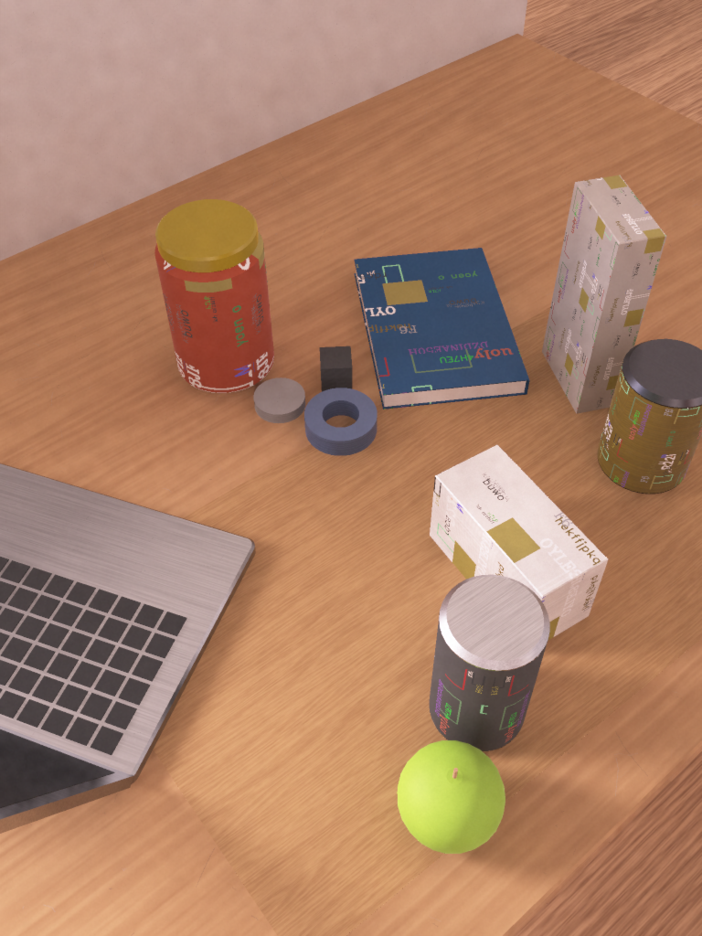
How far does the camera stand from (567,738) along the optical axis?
2.118 ft

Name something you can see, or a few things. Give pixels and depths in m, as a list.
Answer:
- can (654, 417): 0.711 m

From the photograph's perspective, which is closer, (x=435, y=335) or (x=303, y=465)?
(x=303, y=465)

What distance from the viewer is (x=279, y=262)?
3.215 feet

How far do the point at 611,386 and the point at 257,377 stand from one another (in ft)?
1.02

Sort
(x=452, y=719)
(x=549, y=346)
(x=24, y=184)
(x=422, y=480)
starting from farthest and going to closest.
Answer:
(x=24, y=184) → (x=549, y=346) → (x=422, y=480) → (x=452, y=719)

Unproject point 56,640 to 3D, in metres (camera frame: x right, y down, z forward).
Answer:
(-0.212, 0.124, 0.683)

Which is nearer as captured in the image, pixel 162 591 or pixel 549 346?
pixel 162 591

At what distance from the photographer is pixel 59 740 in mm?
635

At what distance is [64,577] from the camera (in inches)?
28.30

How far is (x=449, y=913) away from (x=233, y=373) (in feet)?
1.53

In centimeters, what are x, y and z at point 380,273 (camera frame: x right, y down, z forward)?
(2.9, -19.1, 93.7)

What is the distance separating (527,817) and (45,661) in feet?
1.14

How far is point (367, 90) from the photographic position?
1.18 m

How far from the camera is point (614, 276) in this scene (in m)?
0.72

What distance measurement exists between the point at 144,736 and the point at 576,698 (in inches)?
11.70

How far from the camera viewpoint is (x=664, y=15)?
113.62 inches

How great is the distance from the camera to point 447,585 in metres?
0.72
